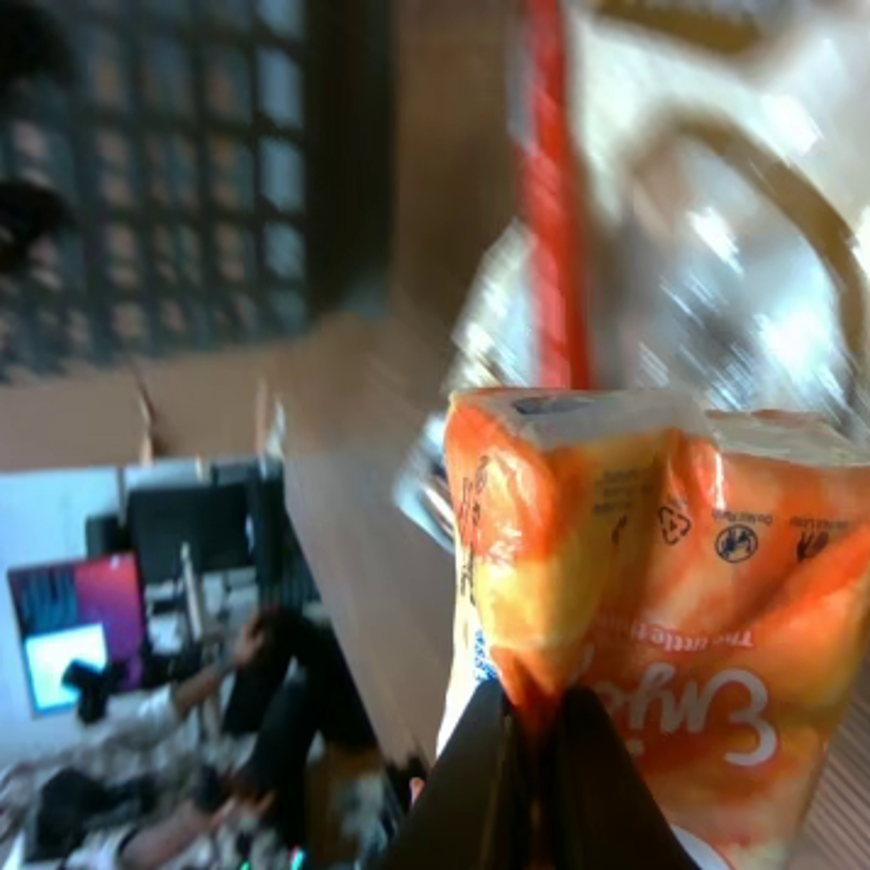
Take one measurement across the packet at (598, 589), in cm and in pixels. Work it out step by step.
Real size ≈ 5.1 cm
Edge pixels: (456, 542), (853, 676)
Size in pixels = √((853 - 456)² + (676 - 542)²) = 419 px
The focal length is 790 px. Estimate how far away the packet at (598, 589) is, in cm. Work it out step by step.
Distance = focal length × real size / size in pixels = 790 × 5.1 / 419 = 9.6 cm
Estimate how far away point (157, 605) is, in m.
3.408
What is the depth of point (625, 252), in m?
0.166
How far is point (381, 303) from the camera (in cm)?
41.1
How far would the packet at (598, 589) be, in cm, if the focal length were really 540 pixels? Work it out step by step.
Distance = focal length × real size / size in pixels = 540 × 5.1 / 419 = 6.6 cm
